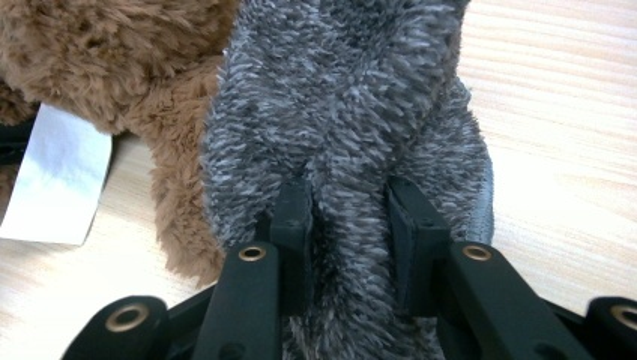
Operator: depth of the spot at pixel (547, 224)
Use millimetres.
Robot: About 160mm
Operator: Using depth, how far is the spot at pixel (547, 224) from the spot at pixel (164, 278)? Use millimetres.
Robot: About 190mm
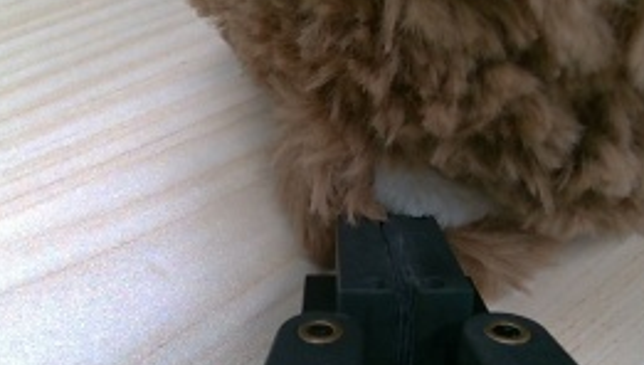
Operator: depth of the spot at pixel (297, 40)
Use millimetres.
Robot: About 93mm
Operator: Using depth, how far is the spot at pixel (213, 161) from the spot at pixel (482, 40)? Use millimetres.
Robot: About 74mm
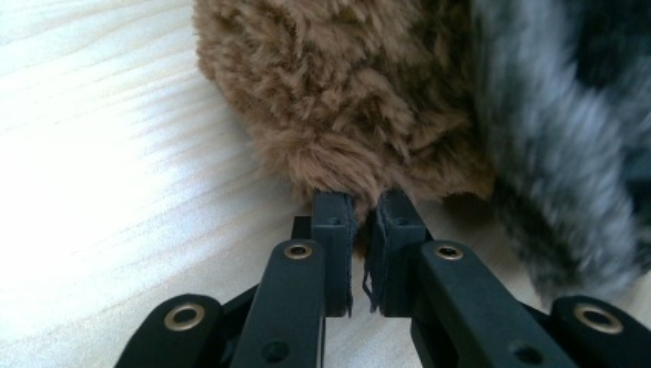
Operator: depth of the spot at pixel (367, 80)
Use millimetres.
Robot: About 83mm
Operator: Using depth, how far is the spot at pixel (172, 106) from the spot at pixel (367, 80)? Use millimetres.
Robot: About 89mm
